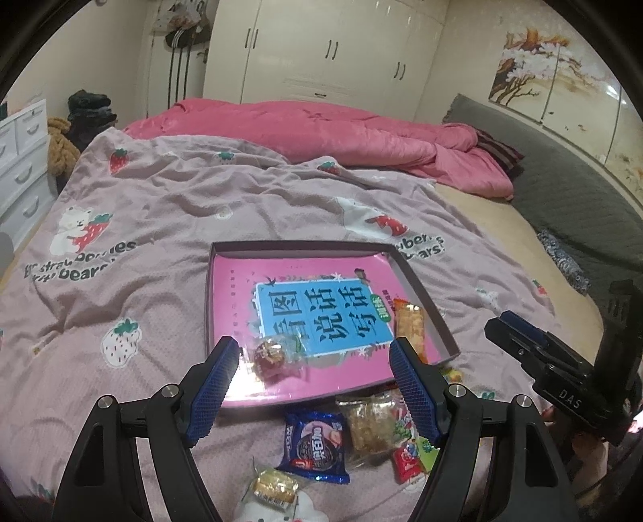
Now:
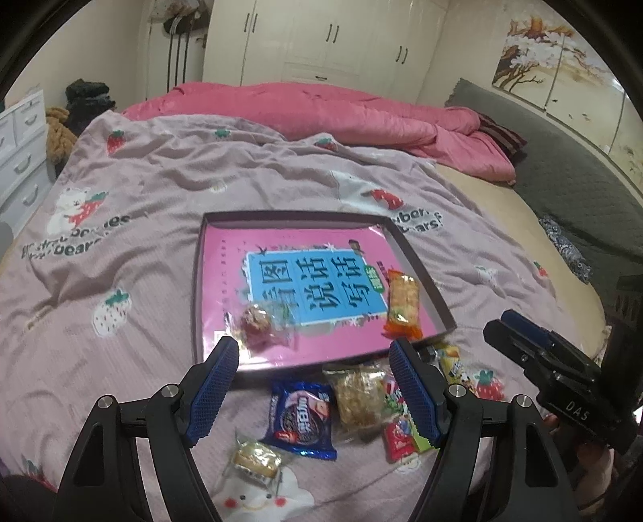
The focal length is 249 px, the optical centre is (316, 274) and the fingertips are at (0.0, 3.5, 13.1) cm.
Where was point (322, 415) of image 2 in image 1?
[335, 444]
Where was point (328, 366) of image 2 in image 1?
[341, 397]
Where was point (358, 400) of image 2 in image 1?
[370, 429]
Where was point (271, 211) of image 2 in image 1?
[279, 241]
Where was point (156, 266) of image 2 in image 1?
[165, 297]
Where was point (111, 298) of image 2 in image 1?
[120, 327]
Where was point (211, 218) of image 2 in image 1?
[220, 247]
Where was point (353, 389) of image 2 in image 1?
[365, 419]
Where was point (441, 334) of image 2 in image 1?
[445, 361]
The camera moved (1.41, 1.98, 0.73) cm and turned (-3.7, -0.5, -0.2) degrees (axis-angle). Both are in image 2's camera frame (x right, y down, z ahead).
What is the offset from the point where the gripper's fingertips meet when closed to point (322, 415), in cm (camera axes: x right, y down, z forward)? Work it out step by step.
Match in image 1: (335, 444)
Lens distortion: too large to triangulate
Depth by eye: about 18.9 cm
Right of the camera: about 0.5 cm
Down from the camera: about 12.1 cm
From the fingertips = (right, down, depth) - fingertips = (0.5, 12.1, 18.9) - (0.0, 3.5, 13.1) = (0.5, 8.6, 5.8) cm
Between the fingers? no
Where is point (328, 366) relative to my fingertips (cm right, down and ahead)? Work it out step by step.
Match in image 1: (341, 397)
Lens distortion: too large to triangulate
Depth by eye: about 21.2 cm
Right of the camera: about 1.0 cm
Down from the camera: about 8.2 cm
From the fingertips = (right, down, depth) - fingertips = (1.0, 8.2, 21.2) - (0.0, 3.5, 13.1) = (1.0, 4.7, 8.1) cm
Between the fingers? no
